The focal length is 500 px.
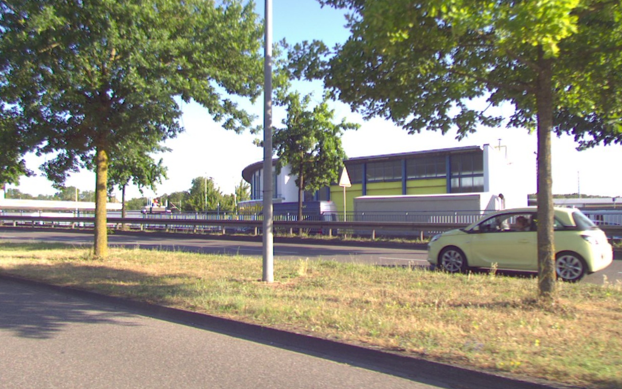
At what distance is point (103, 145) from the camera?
13.2 metres

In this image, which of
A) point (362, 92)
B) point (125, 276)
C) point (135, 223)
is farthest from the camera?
point (135, 223)

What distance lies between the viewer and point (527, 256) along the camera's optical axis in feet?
33.4

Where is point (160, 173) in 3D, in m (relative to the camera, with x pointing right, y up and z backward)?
(-8.52, 1.18, -28.38)

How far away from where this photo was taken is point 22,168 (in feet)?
47.0

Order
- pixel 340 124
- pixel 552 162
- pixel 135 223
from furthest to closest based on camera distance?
pixel 135 223 → pixel 340 124 → pixel 552 162

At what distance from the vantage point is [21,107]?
1416cm

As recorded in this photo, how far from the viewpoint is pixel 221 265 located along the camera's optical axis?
11931 mm

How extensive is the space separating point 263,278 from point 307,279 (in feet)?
3.01

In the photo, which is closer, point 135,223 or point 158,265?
point 158,265

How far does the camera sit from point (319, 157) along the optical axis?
21501 mm

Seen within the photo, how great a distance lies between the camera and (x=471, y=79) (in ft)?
20.7

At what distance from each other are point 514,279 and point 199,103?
879cm

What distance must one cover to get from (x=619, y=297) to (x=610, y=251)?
2.41 metres

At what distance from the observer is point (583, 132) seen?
51.1 ft

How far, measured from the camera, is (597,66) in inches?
281

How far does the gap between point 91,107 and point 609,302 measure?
1153cm

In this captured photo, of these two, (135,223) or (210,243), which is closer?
(210,243)

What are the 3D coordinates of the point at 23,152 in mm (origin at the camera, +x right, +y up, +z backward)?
(-7588, 1069, -13077)

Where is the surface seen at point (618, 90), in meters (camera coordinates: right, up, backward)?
(4.06, 1.33, -6.83)

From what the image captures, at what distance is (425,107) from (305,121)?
15.9 meters

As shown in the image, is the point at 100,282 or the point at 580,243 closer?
the point at 100,282

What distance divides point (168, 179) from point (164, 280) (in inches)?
812
